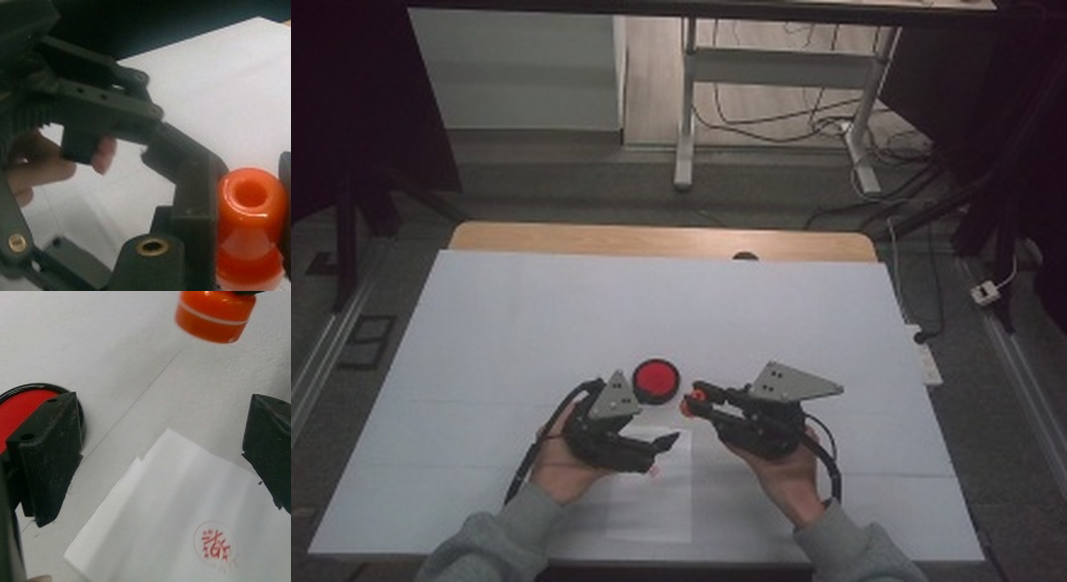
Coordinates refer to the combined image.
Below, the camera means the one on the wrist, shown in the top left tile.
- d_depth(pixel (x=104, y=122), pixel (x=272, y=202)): 9.9 cm.
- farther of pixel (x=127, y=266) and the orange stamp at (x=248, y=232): The orange stamp at (x=248, y=232).
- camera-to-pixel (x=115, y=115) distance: 17.8 cm.
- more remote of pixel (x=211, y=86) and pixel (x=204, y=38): Pixel (x=204, y=38).
